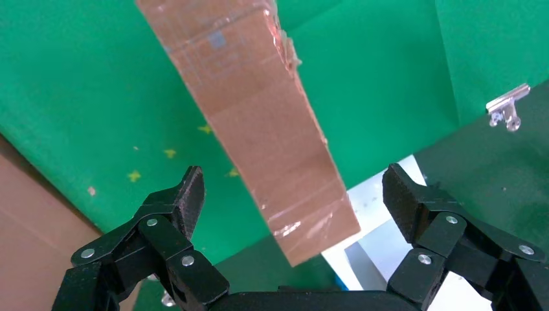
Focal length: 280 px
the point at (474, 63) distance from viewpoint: 44 cm
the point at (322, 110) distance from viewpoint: 41 cm
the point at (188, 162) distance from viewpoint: 37 cm
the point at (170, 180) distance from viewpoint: 37 cm
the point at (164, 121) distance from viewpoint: 34 cm
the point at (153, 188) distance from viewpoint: 37 cm
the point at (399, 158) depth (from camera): 48 cm
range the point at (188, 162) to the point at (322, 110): 20 cm
